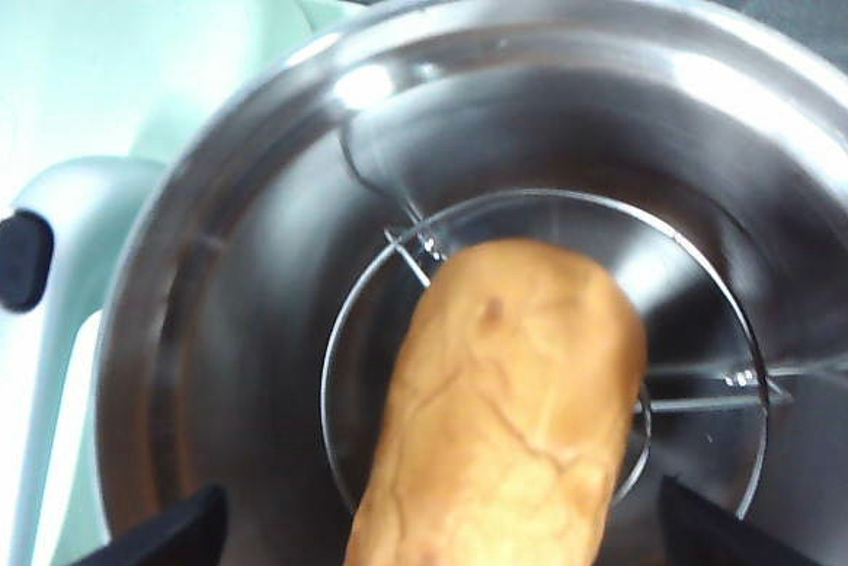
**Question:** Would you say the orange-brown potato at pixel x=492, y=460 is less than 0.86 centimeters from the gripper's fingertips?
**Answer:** no

